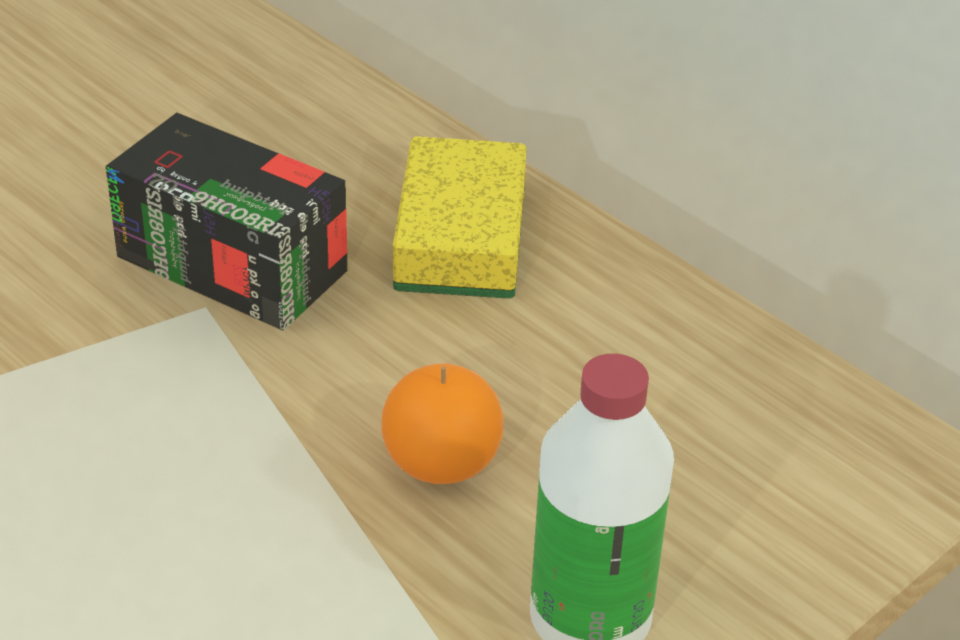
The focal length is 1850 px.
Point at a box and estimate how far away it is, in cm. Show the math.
Pixel: (229, 219)
Edges: (108, 164), (347, 270)
Span in pixels = √((347 − 108)² + (270 − 164)²) = 261 px
Actual span ≈ 15.5 cm
Depth = focal length × actual span ÷ span in pixels = 1850 × 15.5 ÷ 261 = 109.9 cm
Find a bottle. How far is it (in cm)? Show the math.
Pixel: (601, 510)
Edges: (538, 493), (667, 503)
Span in pixels = √((667 − 538)² + (503 − 493)²) = 129 px
Actual span ≈ 6.0 cm
Depth = focal length × actual span ÷ span in pixels = 1850 × 6.0 ÷ 129 = 86.0 cm
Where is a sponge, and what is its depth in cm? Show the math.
Pixel: (460, 218)
Edges: (398, 213), (521, 221)
Span in pixels = √((521 − 398)² + (221 − 213)²) = 123 px
Actual span ≈ 7.4 cm
Depth = focal length × actual span ÷ span in pixels = 1850 × 7.4 ÷ 123 = 111.3 cm
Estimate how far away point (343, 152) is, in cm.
122.7
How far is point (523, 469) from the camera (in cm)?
100.9
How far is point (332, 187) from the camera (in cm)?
108.0
